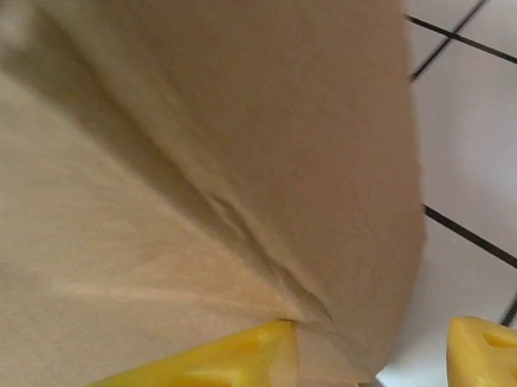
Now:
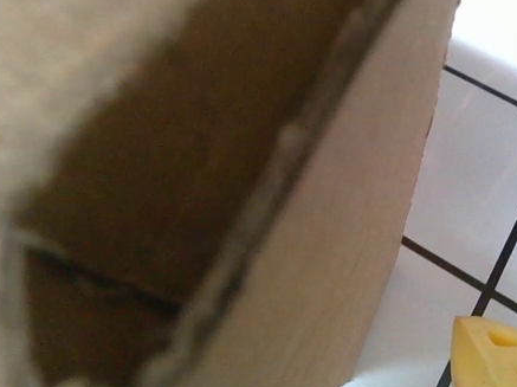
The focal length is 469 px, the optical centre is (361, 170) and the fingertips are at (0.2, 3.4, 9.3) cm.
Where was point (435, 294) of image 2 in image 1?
[479, 277]
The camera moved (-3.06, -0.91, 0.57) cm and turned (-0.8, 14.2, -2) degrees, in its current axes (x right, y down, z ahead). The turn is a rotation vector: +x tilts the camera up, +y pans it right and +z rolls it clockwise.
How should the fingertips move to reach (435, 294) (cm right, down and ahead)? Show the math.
Same point in image 1: (479, 277)
Lens distortion: small
Without the rotation = (479, 277) rotated by (0.8, -14.2, 2) degrees = (357, 269)
Shift in x = 357 − 435 = -78 px
Pixels from centre = 357 − 361 = -4 px
Depth = (focal length × move right − pixels from centre × move ahead) / shift = (469 × (-3.06) − (-4) × 0.57) / (-78) = (-1435.14 − (-2.28)) / (-78) = -1432.86 / (-78) = 18.4 cm
Right of the camera = (x − centre x) × depth / focal length = (435 − 361) × 18.4 / 469 = 2.9 cm
Down from the camera = (y − centre y) × depth / focal length = (294 − 170) × 18.4 / 469 = 4.9 cm
From the fingertips = (right, down, depth) − fingertips = (2.9, 4.9, 18.4) − (0.2, 3.4, 9.3) = (2.7, 1.5, 9.1) cm
Between the fingers? no
